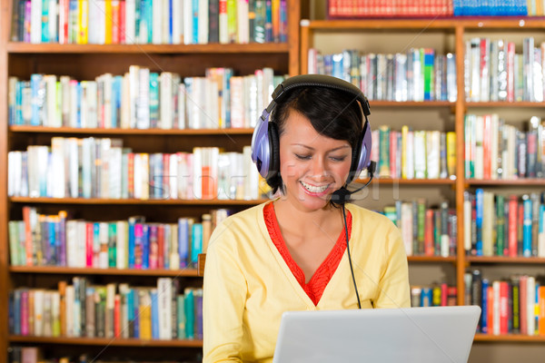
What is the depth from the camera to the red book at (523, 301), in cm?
261.1
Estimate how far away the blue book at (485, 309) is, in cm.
262.7
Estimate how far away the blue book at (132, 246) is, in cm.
267.6
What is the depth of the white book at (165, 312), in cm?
265.4
